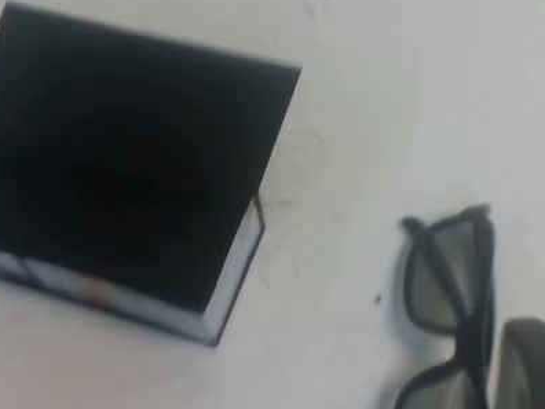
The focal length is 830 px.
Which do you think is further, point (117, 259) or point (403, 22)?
point (403, 22)

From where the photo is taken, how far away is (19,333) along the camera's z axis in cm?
42.5

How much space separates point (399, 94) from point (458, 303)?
0.432ft

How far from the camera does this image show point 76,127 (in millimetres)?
424

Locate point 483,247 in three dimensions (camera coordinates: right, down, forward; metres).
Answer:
(0.104, 0.021, 0.410)

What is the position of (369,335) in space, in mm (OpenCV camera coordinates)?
(47, 63, 399)

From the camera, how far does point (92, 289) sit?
0.40m

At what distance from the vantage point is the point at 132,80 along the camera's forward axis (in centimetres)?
43.3

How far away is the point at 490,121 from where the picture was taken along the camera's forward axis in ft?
1.47

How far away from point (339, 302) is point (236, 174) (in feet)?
0.27

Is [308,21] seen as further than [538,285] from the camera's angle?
Yes

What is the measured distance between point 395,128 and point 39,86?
0.19 m

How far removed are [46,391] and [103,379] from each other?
0.03 m

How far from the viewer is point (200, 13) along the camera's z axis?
20.09 inches

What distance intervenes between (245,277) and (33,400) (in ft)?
0.39

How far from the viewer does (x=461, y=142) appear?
0.44 meters

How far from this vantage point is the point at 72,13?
52.6 centimetres

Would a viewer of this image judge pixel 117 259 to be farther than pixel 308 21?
No

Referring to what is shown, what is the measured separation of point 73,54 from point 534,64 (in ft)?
0.82

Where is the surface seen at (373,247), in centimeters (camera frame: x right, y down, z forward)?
(5.1, 2.2, 42.2)

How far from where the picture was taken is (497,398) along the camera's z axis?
1.215 feet
